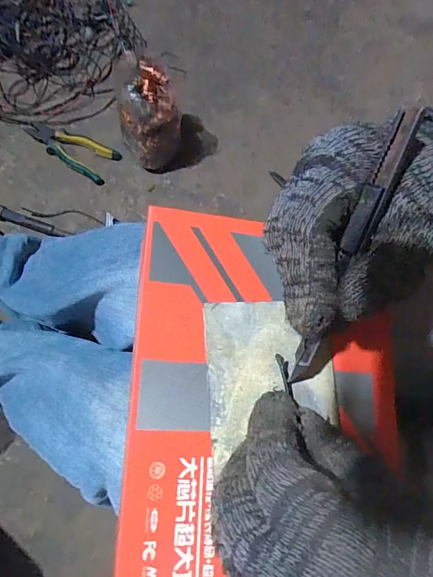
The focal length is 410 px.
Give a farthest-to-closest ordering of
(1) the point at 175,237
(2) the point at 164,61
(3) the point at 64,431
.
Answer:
(2) the point at 164,61
(3) the point at 64,431
(1) the point at 175,237

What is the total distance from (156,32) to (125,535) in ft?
3.022

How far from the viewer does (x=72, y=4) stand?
2.672ft

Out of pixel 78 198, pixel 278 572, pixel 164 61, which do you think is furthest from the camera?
pixel 164 61

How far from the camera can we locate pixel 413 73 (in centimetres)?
93.7

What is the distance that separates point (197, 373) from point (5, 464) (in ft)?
1.823

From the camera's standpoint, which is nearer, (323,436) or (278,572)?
(278,572)

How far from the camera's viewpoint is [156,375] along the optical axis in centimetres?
20.9

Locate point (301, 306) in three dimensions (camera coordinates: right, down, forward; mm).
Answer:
(40, 8, 190)

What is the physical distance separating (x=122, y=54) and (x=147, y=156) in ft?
0.902

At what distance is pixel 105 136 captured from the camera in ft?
2.641

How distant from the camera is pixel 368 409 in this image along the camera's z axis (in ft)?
0.764

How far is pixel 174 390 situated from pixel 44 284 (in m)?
0.297

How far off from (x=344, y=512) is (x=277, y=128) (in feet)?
2.634

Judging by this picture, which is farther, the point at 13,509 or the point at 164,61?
the point at 164,61

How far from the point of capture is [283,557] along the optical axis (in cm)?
14.3

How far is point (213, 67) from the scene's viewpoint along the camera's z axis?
33.39 inches

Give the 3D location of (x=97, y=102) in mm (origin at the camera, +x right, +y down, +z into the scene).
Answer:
(-235, -369, 810)

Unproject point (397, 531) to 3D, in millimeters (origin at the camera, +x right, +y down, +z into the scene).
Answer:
(65, 87, 147)

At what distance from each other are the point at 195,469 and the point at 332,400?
85mm

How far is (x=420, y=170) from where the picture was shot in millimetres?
185

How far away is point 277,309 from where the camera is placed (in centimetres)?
23.4

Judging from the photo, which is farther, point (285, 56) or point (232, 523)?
point (285, 56)
